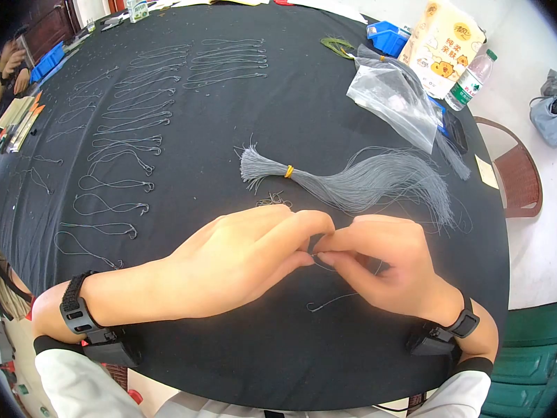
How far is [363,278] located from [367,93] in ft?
0.843

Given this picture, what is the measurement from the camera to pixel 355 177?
245 mm

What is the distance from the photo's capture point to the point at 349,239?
140 millimetres

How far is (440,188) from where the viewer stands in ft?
0.858

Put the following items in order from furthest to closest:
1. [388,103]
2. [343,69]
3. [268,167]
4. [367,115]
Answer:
[343,69] → [367,115] → [388,103] → [268,167]

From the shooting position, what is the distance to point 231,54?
11.99 inches

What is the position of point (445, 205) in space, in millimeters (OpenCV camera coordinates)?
(256, -8, 256)

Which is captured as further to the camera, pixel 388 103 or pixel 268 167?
pixel 388 103

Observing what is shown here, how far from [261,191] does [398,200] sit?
17.6 cm

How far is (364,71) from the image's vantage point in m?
0.256

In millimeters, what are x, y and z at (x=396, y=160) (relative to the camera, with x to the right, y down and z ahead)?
(167, -70, 266)

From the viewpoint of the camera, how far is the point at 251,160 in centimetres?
22.7

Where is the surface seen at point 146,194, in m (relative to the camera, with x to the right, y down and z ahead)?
(-0.143, -0.017, 0.200)

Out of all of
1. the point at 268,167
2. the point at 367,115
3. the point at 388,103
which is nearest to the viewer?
the point at 268,167

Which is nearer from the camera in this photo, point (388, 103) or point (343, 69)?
point (388, 103)

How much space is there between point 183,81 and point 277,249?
1.014 feet

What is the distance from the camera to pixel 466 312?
0.134 metres

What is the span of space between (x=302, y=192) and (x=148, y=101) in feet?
0.866

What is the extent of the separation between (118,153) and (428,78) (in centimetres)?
60.5

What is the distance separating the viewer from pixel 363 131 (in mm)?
278

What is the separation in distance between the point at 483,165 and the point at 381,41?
391mm

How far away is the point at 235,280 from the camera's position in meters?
0.105
